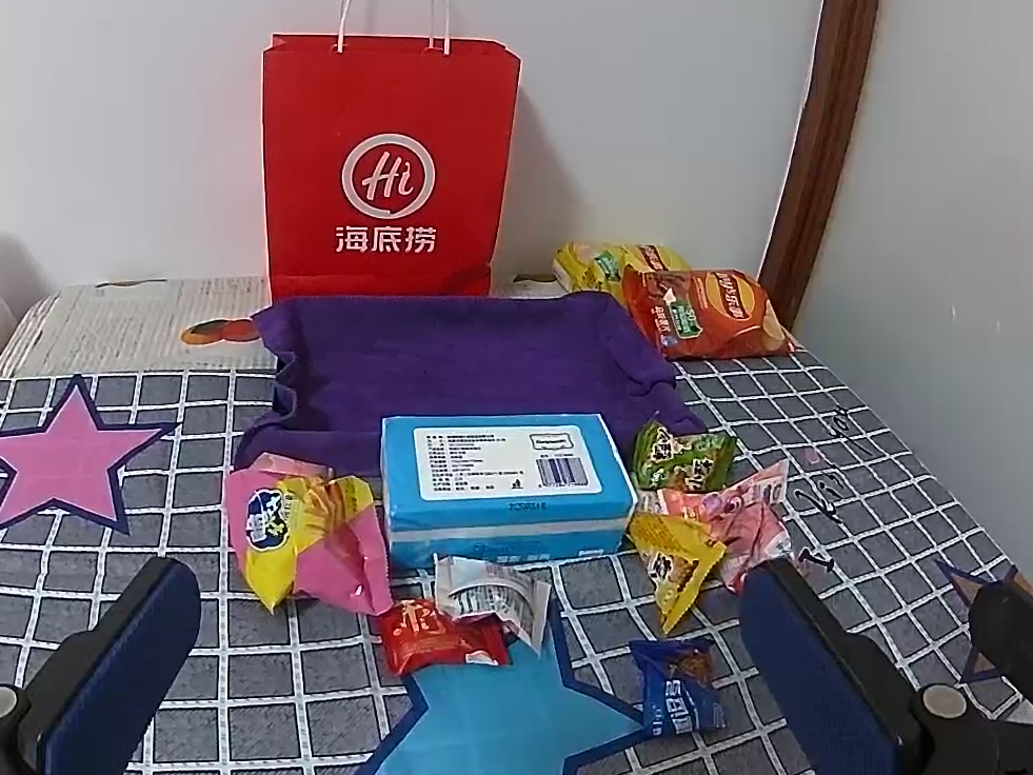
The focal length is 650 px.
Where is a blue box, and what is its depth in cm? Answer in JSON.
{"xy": [537, 485], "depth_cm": 39.6}
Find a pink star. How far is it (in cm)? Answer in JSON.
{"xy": [63, 462], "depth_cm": 43.2}
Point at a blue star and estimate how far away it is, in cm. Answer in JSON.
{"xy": [509, 737], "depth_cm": 30.6}
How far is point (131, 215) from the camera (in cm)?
63.3
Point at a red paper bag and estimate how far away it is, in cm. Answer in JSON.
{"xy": [385, 134], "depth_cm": 54.2}
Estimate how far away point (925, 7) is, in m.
0.543
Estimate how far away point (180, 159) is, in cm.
61.5
